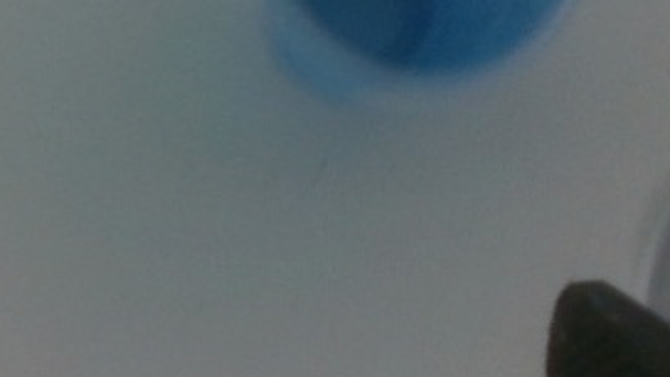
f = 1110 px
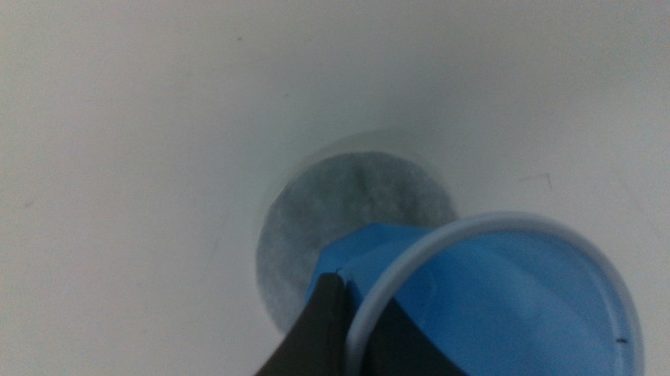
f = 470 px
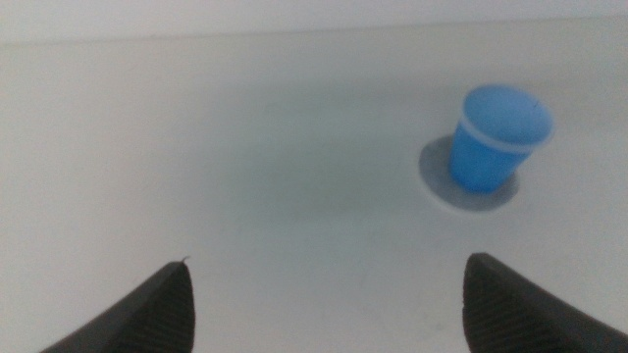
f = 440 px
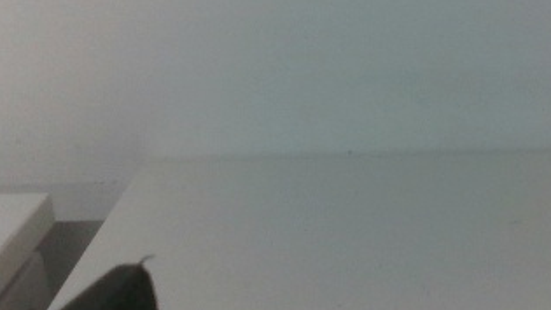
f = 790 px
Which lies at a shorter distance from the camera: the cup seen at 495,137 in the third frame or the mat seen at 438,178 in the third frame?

cup

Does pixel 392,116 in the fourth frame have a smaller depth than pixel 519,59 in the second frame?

Nope

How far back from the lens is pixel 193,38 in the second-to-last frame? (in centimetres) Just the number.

51.6

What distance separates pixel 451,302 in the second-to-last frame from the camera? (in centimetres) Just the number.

33.2

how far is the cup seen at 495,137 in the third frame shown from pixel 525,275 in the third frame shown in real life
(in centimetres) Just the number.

10.9

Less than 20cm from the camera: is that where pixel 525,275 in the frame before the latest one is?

Nope

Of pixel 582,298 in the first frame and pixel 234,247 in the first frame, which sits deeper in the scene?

pixel 234,247 in the first frame

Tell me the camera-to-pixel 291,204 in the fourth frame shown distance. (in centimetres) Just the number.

59.3

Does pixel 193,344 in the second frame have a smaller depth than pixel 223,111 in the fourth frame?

Yep

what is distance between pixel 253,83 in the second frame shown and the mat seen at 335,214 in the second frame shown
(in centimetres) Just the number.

6.6

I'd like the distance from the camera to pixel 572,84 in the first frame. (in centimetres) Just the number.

32.1

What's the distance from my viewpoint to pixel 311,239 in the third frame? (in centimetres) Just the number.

36.2

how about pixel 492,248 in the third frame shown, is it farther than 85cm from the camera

Nope

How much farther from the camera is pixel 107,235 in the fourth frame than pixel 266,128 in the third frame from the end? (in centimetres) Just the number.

37.9

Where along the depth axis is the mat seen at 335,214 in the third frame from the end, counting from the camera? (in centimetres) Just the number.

20.3

